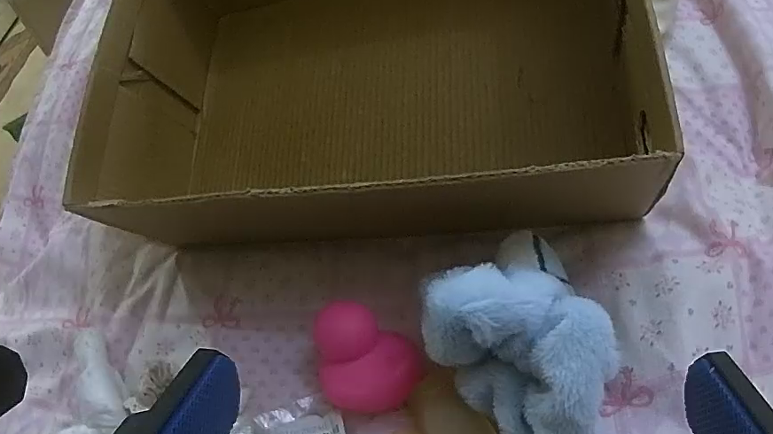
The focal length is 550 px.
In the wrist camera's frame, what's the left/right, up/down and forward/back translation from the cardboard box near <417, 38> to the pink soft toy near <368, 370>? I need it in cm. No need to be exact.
left 1, down 17 and back 11
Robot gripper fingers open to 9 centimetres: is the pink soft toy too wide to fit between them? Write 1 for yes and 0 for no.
0
